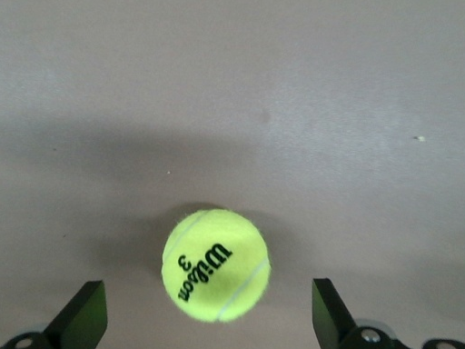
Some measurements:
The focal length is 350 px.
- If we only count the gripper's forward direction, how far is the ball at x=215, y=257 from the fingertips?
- 3 cm
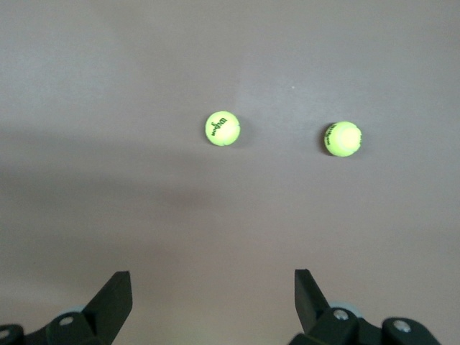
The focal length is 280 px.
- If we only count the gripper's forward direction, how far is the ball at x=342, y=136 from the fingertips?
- 38 cm
